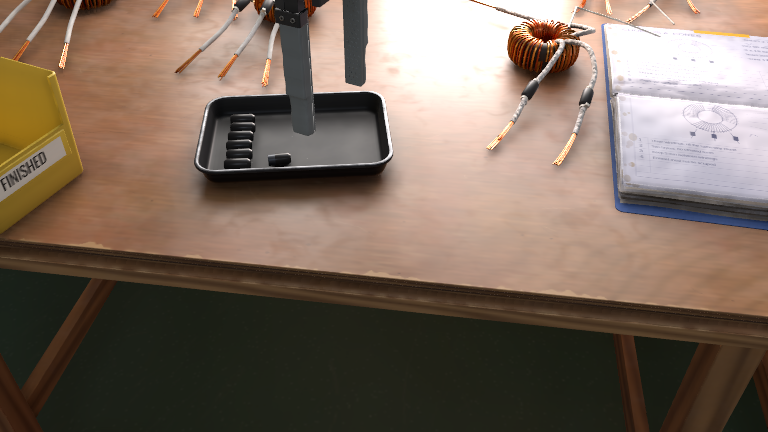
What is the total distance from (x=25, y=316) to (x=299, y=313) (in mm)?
629

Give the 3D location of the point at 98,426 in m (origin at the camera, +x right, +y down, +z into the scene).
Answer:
(-0.567, 0.418, 1.404)

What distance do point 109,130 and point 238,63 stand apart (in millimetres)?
215

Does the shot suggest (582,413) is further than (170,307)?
No

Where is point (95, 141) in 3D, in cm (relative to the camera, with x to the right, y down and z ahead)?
(-34.5, -8.9, 84.4)

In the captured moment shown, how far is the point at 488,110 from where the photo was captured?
90.0 cm

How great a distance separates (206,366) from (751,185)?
1.145 m

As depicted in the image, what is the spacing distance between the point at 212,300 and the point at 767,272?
126.0 cm

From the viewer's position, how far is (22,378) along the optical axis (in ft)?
4.893

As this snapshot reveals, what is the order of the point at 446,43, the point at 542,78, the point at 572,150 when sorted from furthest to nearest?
the point at 446,43, the point at 542,78, the point at 572,150

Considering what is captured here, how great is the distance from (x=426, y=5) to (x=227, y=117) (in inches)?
16.98

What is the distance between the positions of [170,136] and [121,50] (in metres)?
0.252

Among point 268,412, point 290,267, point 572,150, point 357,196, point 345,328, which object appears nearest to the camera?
point 290,267

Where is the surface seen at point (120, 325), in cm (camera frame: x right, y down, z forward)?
(-59.8, 24.9, 160.4)

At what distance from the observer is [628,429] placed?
1.202 m

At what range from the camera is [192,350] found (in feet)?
5.085

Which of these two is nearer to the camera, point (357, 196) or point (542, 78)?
point (357, 196)

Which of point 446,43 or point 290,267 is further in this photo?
point 446,43

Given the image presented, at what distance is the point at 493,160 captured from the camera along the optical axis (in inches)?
32.16

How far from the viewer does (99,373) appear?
1502 mm

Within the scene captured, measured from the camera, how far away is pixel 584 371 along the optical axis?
1510 mm

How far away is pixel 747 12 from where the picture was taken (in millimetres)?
1126

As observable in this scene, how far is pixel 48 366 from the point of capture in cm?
125.7
